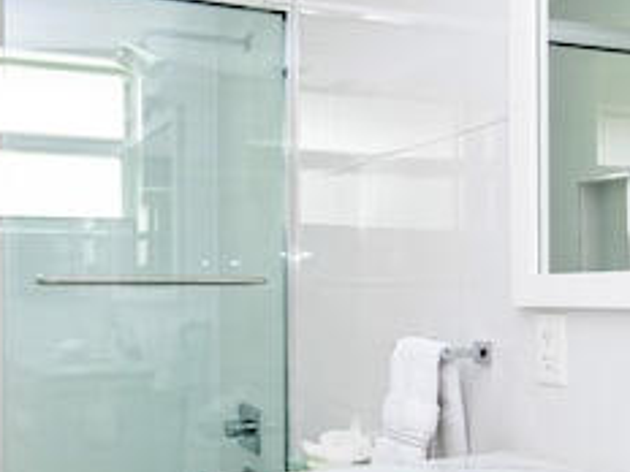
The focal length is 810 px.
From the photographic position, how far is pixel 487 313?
155cm

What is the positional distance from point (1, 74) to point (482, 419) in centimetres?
171

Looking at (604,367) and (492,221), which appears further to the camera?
(492,221)

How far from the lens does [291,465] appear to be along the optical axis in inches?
93.0

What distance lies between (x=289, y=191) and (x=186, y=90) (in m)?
0.44

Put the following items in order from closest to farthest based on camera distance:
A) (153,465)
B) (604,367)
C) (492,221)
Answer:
(604,367)
(492,221)
(153,465)

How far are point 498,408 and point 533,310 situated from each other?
206 mm

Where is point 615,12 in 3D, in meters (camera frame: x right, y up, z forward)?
(0.46, 0.35, 1.34)

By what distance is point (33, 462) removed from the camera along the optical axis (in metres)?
2.23

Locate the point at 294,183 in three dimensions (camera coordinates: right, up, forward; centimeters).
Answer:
(-7, 15, 244)

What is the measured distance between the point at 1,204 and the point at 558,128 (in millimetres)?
1608

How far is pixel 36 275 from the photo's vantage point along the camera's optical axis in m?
2.26

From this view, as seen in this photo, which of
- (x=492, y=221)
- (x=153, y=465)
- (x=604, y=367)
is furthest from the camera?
(x=153, y=465)

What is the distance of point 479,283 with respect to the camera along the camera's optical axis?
62.2 inches

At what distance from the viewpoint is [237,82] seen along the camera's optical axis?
2520 mm

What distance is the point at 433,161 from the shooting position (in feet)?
5.75

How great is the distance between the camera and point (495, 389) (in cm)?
152

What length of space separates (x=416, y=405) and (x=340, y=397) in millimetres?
618

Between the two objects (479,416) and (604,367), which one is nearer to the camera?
(604,367)

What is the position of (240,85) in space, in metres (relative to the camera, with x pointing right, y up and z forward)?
(-0.24, 0.45, 2.52)

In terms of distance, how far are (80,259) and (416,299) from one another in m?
1.03

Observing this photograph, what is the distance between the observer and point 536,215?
142 cm
